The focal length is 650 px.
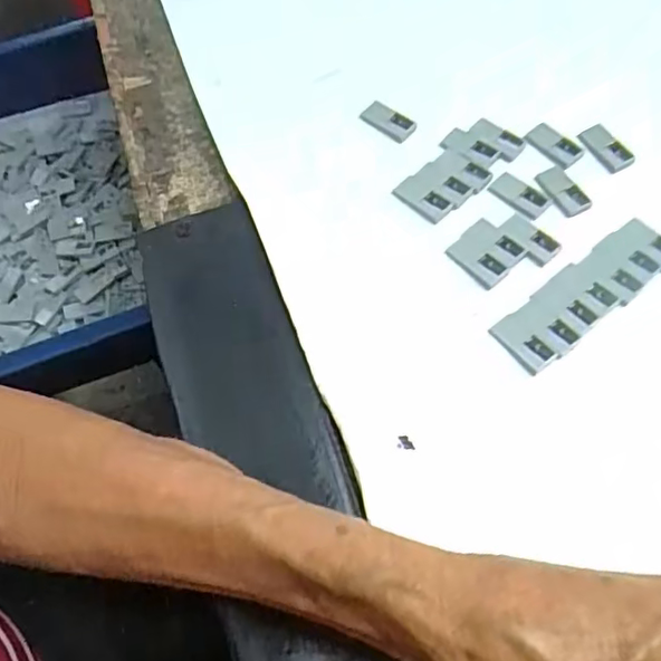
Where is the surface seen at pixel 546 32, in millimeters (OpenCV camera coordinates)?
(163, -224, 490)

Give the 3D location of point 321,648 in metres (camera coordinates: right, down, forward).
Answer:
(-0.003, 0.109, 0.225)

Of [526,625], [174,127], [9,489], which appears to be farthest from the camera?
[174,127]

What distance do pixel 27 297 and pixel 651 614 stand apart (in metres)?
0.445

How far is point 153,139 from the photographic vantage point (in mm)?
343

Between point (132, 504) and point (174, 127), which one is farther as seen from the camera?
point (174, 127)

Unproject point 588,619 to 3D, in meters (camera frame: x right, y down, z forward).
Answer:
(0.063, 0.071, 0.162)

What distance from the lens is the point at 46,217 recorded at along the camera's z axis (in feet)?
1.655

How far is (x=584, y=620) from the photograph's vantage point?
0.162m

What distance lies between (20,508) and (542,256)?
234 mm

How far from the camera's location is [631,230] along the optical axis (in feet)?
0.980

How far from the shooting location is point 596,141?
1.064 ft

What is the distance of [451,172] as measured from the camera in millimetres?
315

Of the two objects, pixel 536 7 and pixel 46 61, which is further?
pixel 46 61

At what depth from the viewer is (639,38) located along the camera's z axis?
1.671 ft

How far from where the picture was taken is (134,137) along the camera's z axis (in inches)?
13.60

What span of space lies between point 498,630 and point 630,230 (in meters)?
0.206

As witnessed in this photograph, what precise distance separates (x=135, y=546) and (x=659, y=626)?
0.488ft

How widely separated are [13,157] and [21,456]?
436 mm

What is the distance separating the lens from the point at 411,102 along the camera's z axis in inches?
19.99

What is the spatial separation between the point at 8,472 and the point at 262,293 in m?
0.122

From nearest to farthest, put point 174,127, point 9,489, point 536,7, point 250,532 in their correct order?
point 250,532, point 9,489, point 174,127, point 536,7

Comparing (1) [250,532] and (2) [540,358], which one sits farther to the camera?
(2) [540,358]
